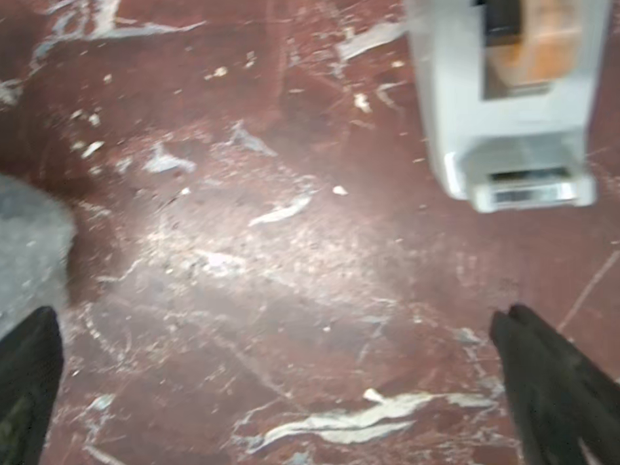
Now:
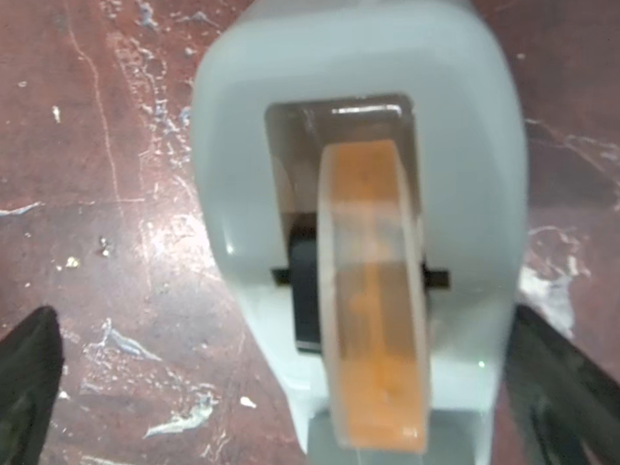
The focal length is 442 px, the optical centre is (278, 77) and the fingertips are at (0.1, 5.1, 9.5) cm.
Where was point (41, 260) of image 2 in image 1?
[194, 71]
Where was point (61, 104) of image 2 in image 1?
out of view
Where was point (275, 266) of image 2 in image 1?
out of view
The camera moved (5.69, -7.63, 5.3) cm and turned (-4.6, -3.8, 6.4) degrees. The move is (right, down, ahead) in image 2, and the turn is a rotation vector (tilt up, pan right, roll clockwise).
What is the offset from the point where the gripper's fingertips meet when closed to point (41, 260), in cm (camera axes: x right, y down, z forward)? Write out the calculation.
In image 1: (194, 71)
Lens distortion: small
With the camera's turn undone = (194, 71) rotated by (4.6, 3.8, -6.4) degrees = (222, 43)
Disparity in y = 43 - 260 = -217 px
Pixels from centre = 43 - 77 = -34 px
Depth = (focal length × move down - pixels from centre × move ahead) / disparity = (442 × (-7.63) - (-34) × 5.3) / (-217) = (-3372.46 - (-180.2)) / (-217) = -3192.26 / (-217) = 14.7 cm
Right of the camera ≈ -7.9 cm
Down from the camera ≈ 5.7 cm
Offset = (right, down, depth) - fingertips = (-7.9, 5.7, 14.7) - (0.1, 5.1, 9.5) = (-8.0, 0.6, 5.2) cm
Between the fingers? no
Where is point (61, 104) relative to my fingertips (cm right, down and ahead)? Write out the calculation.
In image 1: out of view, so can't triangulate
Depth by eye ≈ 13.7 cm
Right of the camera = (x - centre x) × depth / focal length = (61 - 278) × 13.7 / 442 = -6.7 cm
Down from the camera = (y - centre y) × depth / focal length = (104 - 77) × 13.7 / 442 = 0.8 cm
Offset = (right, down, depth) - fingertips = (-6.7, 0.8, 13.7) - (0.1, 5.1, 9.5) = (-6.8, -4.3, 4.2) cm
Between the fingers? no
